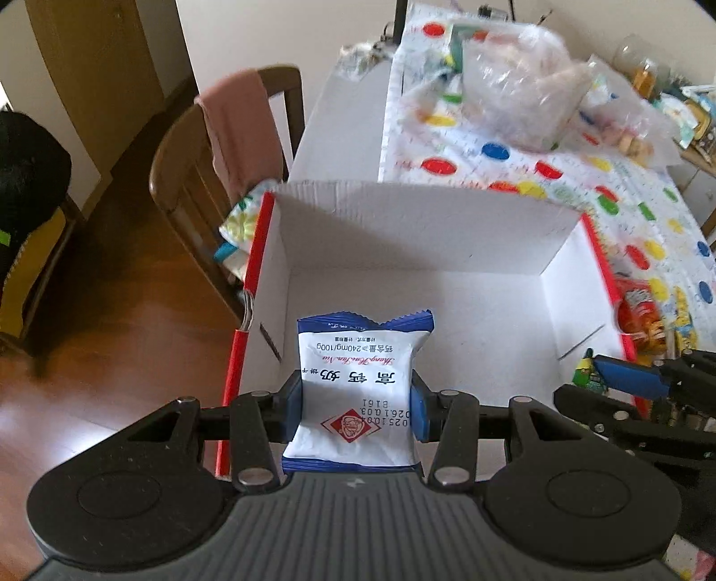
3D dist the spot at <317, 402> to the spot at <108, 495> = 9.0 cm
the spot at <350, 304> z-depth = 31.9 cm
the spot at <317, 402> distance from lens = 12.7 cm
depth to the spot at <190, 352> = 107.0 cm
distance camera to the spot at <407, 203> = 26.3 cm
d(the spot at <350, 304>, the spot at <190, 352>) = 96.1 cm
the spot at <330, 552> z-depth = 4.1 cm
